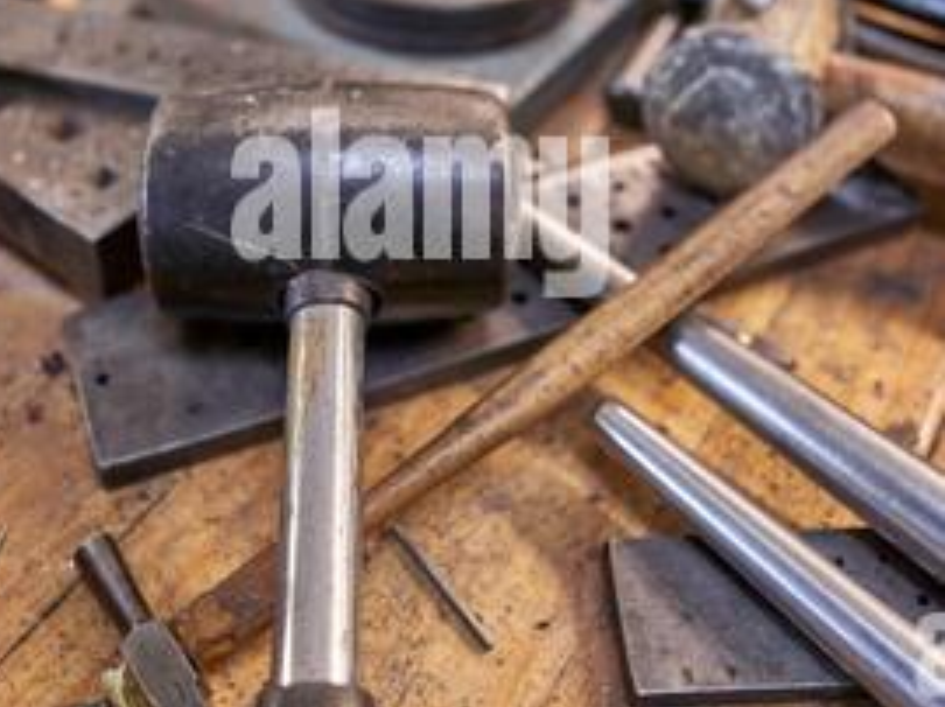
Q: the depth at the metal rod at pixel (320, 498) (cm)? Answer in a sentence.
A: The metal rod at pixel (320, 498) is at a depth of 38.0 centimeters.
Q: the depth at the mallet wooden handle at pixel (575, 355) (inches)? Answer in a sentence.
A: The camera sees the mallet wooden handle at pixel (575, 355) at a depth of 17.1 inches.
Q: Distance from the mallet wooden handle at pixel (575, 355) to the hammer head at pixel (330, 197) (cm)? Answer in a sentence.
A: The actual distance between the hammer head at pixel (330, 197) and the mallet wooden handle at pixel (575, 355) is close to 8.1 centimeters.
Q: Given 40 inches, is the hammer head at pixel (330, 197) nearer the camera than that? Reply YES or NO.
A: YES.
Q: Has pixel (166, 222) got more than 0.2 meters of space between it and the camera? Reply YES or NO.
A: YES.
